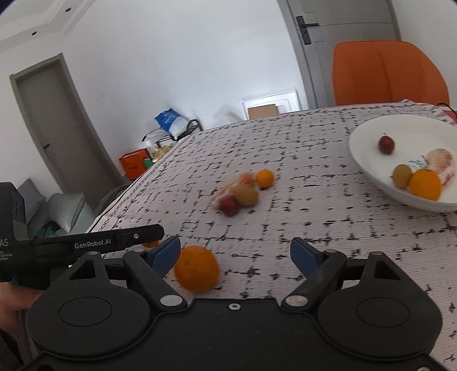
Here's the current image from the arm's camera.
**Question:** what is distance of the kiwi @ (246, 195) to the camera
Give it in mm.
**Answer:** Approx. 245 mm

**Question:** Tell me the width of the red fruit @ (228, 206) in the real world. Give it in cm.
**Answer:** Approx. 2.5 cm

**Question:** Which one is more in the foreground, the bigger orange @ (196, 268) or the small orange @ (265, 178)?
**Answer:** The bigger orange

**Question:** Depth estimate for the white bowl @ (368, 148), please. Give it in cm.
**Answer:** Approx. 23.4 cm

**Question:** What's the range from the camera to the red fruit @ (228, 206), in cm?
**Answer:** Approx. 24.5 cm

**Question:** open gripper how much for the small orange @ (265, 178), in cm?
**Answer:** Approx. 2.4 cm

